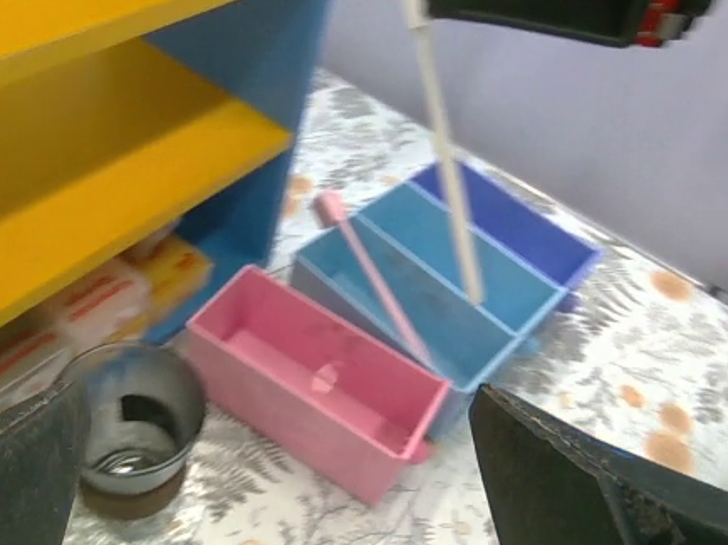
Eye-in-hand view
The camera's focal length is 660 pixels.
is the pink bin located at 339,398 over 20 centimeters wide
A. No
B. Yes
A
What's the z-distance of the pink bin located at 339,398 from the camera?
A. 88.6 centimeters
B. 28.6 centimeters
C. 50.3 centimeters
C
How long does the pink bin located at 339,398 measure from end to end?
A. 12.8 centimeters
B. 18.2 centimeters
B
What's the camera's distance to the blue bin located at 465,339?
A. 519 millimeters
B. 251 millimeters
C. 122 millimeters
A
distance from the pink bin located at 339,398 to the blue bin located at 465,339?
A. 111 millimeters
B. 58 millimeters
A
